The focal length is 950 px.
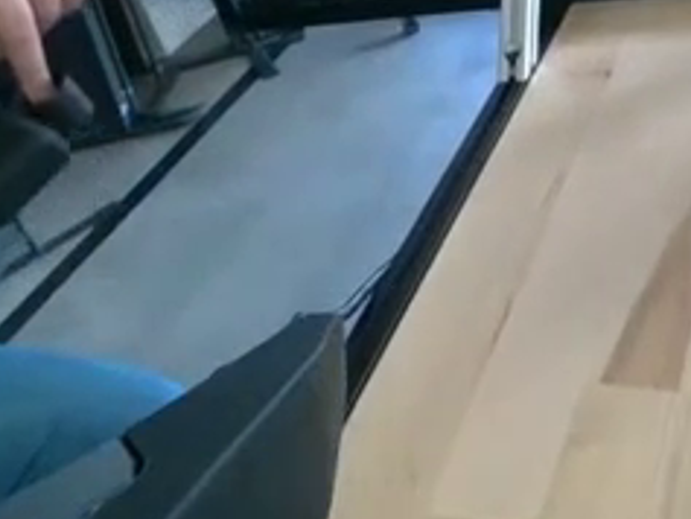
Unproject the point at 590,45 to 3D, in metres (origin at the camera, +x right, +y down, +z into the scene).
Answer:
(0.161, -0.140, 0.595)

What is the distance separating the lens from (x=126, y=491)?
6.9cm

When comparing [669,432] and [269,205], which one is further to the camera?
[269,205]

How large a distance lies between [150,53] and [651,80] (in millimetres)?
2580

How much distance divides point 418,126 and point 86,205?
2.817 ft

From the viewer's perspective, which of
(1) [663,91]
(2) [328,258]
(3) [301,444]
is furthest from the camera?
(2) [328,258]

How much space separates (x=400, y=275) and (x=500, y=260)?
49 millimetres

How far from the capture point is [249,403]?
0.269 ft

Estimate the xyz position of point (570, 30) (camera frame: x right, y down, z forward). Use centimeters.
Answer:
(15.3, -15.5, 61.9)

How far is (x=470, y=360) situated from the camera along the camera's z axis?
0.407m

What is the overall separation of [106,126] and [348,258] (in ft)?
3.761

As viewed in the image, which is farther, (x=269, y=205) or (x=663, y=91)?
(x=269, y=205)

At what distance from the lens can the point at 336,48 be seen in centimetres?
280.9

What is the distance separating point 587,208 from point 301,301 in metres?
1.400

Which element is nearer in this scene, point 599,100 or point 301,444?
point 301,444

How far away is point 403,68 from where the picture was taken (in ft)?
8.358

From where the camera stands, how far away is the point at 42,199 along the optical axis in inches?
101.12

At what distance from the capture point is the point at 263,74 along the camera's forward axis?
110.31 inches

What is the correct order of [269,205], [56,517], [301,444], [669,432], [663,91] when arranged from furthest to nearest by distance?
[269,205] > [663,91] > [669,432] > [301,444] > [56,517]

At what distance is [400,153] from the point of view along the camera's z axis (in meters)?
2.182

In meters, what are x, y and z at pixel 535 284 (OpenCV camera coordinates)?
(0.088, 0.011, 0.431)

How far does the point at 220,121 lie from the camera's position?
2625mm

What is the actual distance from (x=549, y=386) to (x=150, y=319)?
1.655m
